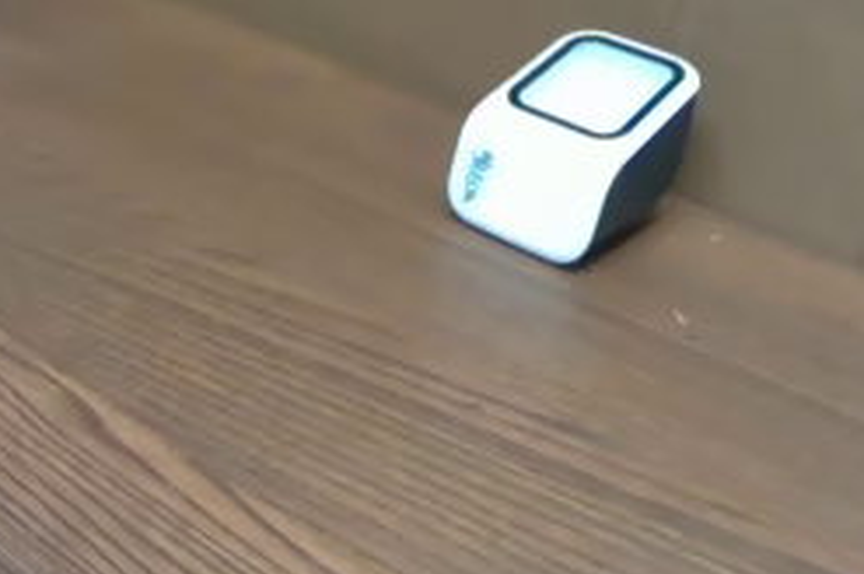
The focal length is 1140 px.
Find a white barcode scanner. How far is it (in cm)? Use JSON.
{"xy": [571, 138], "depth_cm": 56.8}
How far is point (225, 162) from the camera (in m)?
0.624
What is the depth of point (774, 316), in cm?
56.4
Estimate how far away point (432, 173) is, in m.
0.661
